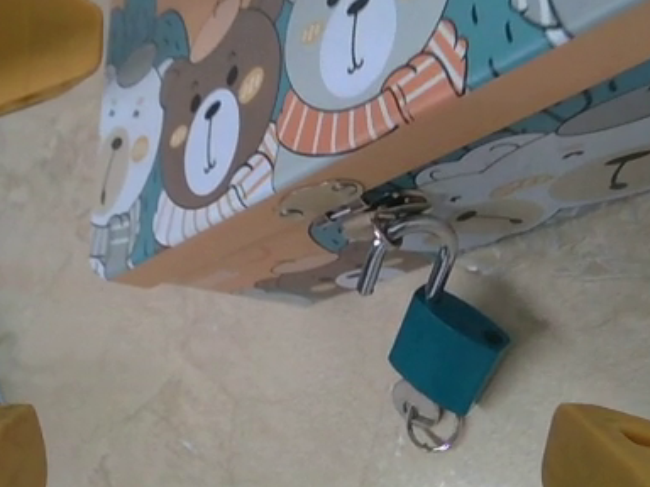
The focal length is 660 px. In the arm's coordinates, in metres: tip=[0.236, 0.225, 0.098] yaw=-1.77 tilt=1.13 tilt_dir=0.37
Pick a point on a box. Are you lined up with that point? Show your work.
Box: at (429, 14)
Where the gripper would land, going straight down: (586, 458)
Offset right in the picture ≈ 0.025 m, after correcting for the viewing angle (in raw pixels, the point is left of the landing spot)
Offset up in the picture ≈ 0.065 m
Picture right, in the arm's axes = (cos(yaw), sin(yaw)) = (cos(-1.77), sin(-1.77)) = (-0.198, -0.980)
Picture up, in the arm's axes = (-sin(yaw), cos(yaw)) = (0.980, -0.198)
Move = offset right * picture right + offset up * picture up = 0.025 * (-0.198, -0.980) + 0.065 * (0.980, -0.198) = (0.059, -0.037) m
New position = tip + move = (0.236, 0.225) + (0.059, -0.037) = (0.295, 0.188) m
Distance to move = sqrt(0.059^2 + (-0.037)^2) = 0.070 m
Lined up (within 0.02 m)? 0.070 >= 0.02, so no
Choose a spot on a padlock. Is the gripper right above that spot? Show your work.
Padlock: at (447, 349)
Where the gripper would land, going straight down: (586, 458)
Offset right in the picture ≈ -0.019 m
Offset up in the picture ≈ 0.025 m
Picture right, in the arm's axes = (cos(yaw), sin(yaw)) = (cos(-1.77), sin(-1.77)) = (-0.198, -0.980)
Picture up, in the arm's axes = (-sin(yaw), cos(yaw)) = (0.980, -0.198)
Move = offset right * picture right + offset up * picture up = -0.019 * (-0.198, -0.980) + 0.025 * (0.980, -0.198) = (0.028, 0.014) m
New position = tip + move = (0.236, 0.225) + (0.028, 0.014) = (0.264, 0.239) m
Distance to move = sqrt(0.028^2 + 0.014^2) = 0.031 m
Lined up (within 0.02 m)? 0.031 >= 0.02, so no
